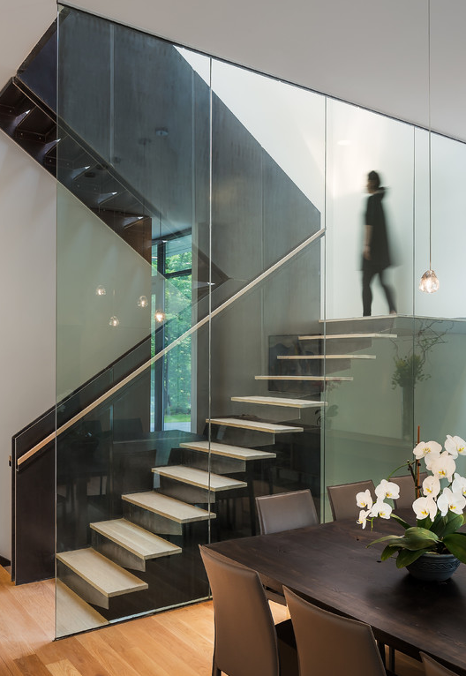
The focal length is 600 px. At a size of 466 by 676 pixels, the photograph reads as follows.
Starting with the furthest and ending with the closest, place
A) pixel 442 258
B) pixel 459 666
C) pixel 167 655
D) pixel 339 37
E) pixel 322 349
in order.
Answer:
1. pixel 442 258
2. pixel 322 349
3. pixel 339 37
4. pixel 167 655
5. pixel 459 666

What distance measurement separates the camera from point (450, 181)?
208 inches

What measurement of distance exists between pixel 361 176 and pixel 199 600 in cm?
327

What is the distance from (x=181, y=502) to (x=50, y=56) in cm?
291

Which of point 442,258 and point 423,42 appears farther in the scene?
point 442,258

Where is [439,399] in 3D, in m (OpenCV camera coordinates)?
(1.79, 0.53, 5.15)

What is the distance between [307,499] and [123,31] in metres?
2.80

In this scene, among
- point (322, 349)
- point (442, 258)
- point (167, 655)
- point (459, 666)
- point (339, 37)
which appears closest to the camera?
point (459, 666)

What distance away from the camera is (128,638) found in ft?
10.5

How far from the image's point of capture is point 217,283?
387cm

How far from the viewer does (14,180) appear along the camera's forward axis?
487 centimetres

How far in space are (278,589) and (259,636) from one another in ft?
0.64

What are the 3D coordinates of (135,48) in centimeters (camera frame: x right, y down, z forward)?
(-56, -166, 360)

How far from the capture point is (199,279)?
149 inches

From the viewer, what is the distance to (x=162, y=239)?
3639 millimetres

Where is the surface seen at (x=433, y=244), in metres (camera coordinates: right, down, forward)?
(1.72, -0.79, 5.16)

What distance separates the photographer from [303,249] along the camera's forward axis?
4303 millimetres

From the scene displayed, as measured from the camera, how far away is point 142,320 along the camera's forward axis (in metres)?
3.55

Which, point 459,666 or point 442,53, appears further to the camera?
point 442,53

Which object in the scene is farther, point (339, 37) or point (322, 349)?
point (322, 349)

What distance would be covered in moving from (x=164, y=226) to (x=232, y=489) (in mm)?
1708

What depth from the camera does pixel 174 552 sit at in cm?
359

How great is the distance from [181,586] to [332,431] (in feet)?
5.03
